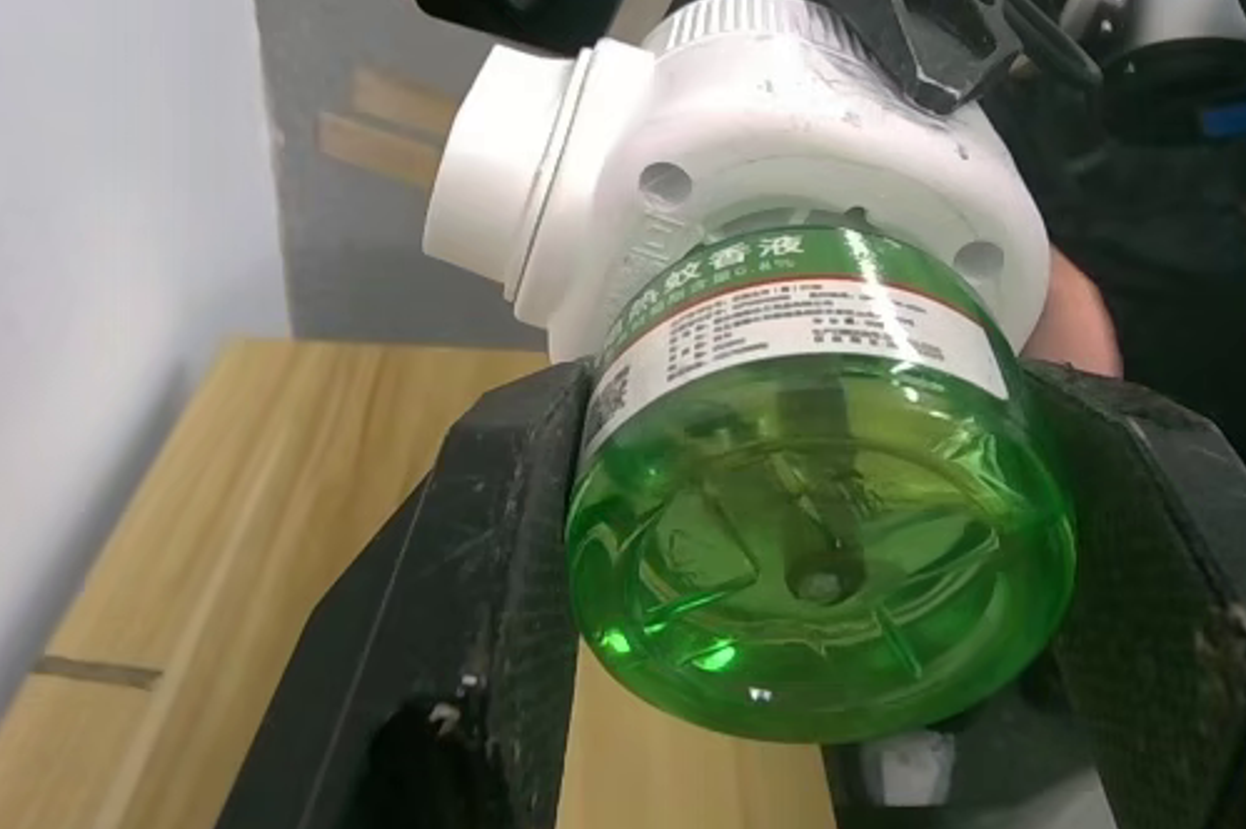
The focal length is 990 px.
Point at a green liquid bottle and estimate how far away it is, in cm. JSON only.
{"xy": [820, 525], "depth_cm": 7.8}
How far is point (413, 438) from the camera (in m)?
0.511
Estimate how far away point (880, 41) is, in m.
0.119
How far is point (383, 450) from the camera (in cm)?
49.7
